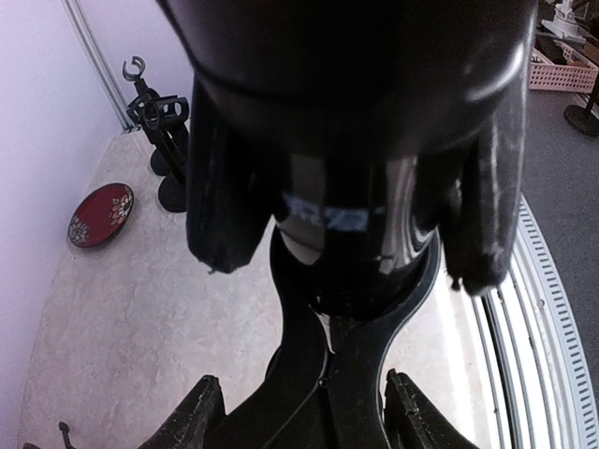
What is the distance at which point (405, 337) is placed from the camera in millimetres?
385

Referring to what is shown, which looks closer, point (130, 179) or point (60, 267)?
point (60, 267)

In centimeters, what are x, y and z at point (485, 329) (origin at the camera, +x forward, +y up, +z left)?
(37.1, -13.6, -24.1)

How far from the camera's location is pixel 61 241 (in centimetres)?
54.8

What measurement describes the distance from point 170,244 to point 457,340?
455 mm

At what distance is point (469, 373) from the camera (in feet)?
1.12

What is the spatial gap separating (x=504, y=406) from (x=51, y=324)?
27.82 inches

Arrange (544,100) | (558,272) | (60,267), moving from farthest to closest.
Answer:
1. (544,100)
2. (60,267)
3. (558,272)

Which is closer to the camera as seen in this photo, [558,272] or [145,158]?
[558,272]

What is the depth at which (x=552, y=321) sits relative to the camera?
0.35 m

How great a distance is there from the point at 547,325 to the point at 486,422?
162 millimetres

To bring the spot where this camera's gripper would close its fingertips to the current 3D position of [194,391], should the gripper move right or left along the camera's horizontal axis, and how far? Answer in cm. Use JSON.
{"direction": "left", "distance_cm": 3.0}

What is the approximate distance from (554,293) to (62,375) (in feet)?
2.50

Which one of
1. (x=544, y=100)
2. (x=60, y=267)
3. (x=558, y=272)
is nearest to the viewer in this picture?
(x=558, y=272)

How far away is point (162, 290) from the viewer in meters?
0.47

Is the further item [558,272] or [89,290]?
[89,290]

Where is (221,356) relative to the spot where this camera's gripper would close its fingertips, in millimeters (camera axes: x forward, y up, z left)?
(307, -121, 104)

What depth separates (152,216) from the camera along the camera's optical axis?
56.6 cm

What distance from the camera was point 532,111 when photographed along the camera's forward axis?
0.62 metres

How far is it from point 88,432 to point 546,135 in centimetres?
100.1

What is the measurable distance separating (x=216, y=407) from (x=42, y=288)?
607 millimetres

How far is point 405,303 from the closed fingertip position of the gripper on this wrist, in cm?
4.1

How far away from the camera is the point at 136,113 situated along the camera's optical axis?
41.8 centimetres

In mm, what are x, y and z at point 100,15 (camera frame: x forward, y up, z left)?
(566, 491, 468)

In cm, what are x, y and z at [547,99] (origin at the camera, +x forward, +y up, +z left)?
(64.2, 32.2, -63.3)

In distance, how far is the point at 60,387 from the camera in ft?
1.25

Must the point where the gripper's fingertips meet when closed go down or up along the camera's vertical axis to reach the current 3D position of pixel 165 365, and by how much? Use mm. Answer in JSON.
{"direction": "down", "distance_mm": 141}
